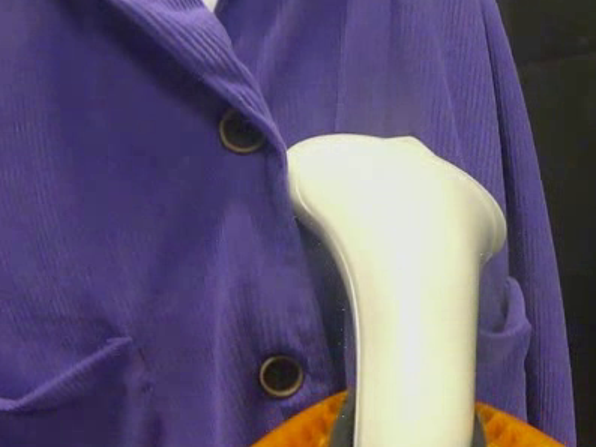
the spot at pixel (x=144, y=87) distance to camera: 19 centimetres
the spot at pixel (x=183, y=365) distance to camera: 20 centimetres
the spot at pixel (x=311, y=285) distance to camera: 21 centimetres
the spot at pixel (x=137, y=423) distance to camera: 19 centimetres
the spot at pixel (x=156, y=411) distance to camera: 20 centimetres
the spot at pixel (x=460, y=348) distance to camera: 12 centimetres
